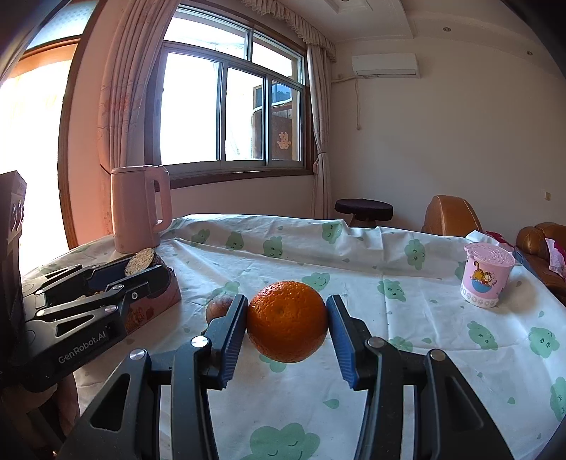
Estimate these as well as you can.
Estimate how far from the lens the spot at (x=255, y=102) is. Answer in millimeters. ~1668 millimeters
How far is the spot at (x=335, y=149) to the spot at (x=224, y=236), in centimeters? ~238.4 centimeters
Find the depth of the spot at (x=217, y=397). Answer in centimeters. ~15.0 centimeters
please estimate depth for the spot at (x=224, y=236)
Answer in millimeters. ~490 millimeters
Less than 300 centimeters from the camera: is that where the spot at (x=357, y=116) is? Yes
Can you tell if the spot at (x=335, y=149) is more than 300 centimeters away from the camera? No
